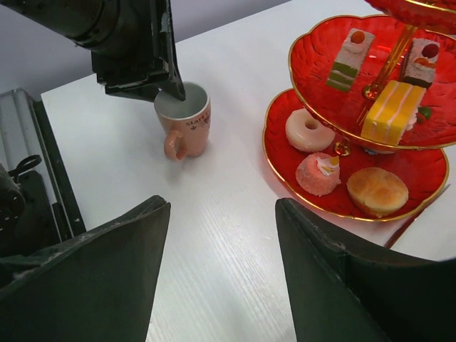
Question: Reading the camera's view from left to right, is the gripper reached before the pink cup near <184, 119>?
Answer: No.

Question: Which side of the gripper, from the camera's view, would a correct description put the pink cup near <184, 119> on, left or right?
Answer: Left.

